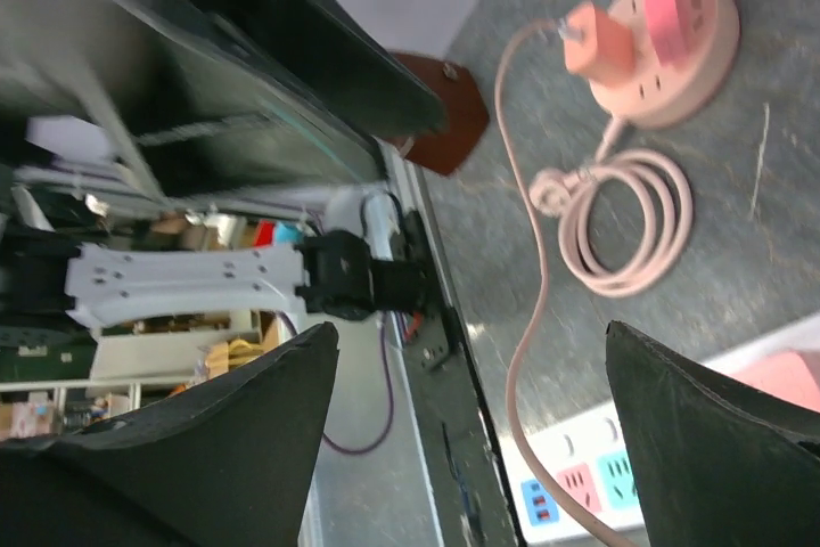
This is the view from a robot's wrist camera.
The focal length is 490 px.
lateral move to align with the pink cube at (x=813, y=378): right by 5 inches
